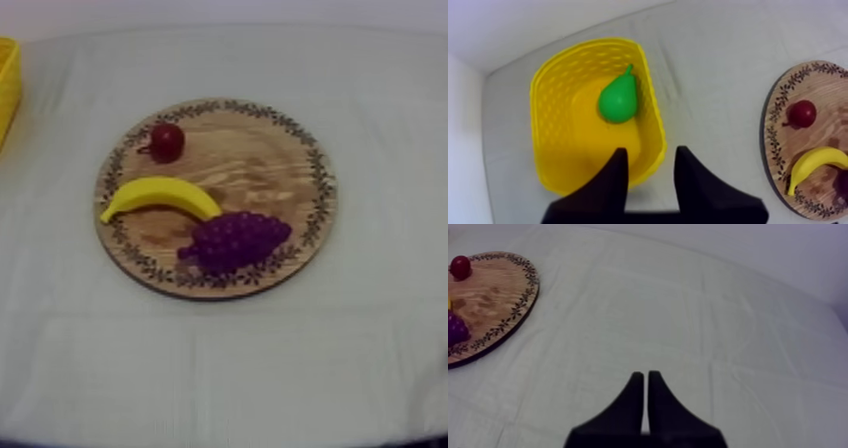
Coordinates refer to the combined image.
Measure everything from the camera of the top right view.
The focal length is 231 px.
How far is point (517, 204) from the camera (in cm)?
40.4
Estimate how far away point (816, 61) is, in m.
0.38
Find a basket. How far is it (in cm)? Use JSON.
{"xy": [552, 83], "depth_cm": 36.1}
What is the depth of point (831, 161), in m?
0.30
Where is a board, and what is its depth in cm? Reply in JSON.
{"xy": [779, 113], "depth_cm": 36.5}
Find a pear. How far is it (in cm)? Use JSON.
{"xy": [618, 100], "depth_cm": 35.4}
